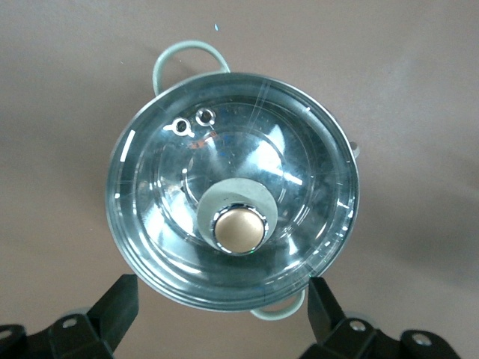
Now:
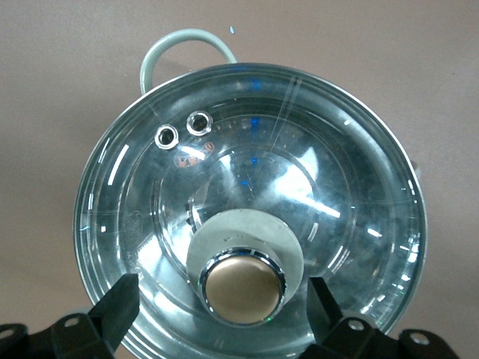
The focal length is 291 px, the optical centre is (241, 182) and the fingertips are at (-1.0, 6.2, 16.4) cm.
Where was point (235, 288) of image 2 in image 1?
[234, 230]
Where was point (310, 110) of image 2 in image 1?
[282, 106]
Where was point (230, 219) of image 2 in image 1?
[228, 185]
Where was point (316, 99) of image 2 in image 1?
[287, 99]
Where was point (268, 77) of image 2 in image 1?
[252, 81]
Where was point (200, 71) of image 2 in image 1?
[204, 77]
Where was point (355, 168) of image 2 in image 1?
[314, 147]
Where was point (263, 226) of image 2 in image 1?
[251, 190]
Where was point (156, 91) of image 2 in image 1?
[172, 92]
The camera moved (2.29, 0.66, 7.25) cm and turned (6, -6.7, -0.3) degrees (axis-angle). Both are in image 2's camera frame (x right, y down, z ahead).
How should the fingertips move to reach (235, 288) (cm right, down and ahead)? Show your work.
Same point in image 1: (234, 230)
Lens distortion: small
Without the rotation = (234, 230) rotated by (-6, 6.7, 0.3) degrees = (268, 262)
Disparity in x = 268 - 235 = 33 px
Pixels from centre = 268 - 241 = 27 px
Depth = (focal length * move right - pixels from centre * move ahead) / disparity = (291 * 2.29 - 27 * 7.25) / 33 = (666.39 - 195.75) / 33 = 470.64 / 33 = 14.3 cm
Right of the camera = (x - centre x) * depth / focal length = (235 - 241) * 14.3 / 291 = -0.3 cm
Down from the camera = (y - centre y) * depth / focal length = (288 - 182) * 14.3 / 291 = 5.2 cm
From the fingertips = (right, down, depth) - fingertips = (-0.3, 5.2, 14.3) - (-1.0, 6.2, 16.4) = (0.7, -1.0, -2.1) cm
Between the fingers? maybe
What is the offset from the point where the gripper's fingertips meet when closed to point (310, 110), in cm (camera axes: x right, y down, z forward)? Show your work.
Same point in image 1: (282, 106)
Lens distortion: small
Without the rotation = (282, 106) rotated by (-6, 6.7, 0.3) degrees = (317, 137)
Disparity in y = 137 - 110 = 27 px
Pixels from centre = 137 - 182 = -45 px
Depth = (focal length * move down - pixels from centre * move ahead) / disparity = (291 * 0.66 - (-45) * 7.25) / 27 = (192.06 - (-326.25)) / 27 = 518.31 / 27 = 19.2 cm
Right of the camera = (x - centre x) * depth / focal length = (310 - 241) * 19.2 / 291 = 4.6 cm
Down from the camera = (y - centre y) * depth / focal length = (110 - 182) * 19.2 / 291 = -4.8 cm
From the fingertips = (right, down, depth) - fingertips = (4.6, -4.8, 19.2) - (-1.0, 6.2, 16.4) = (5.6, -11.0, 2.8) cm
Between the fingers? no
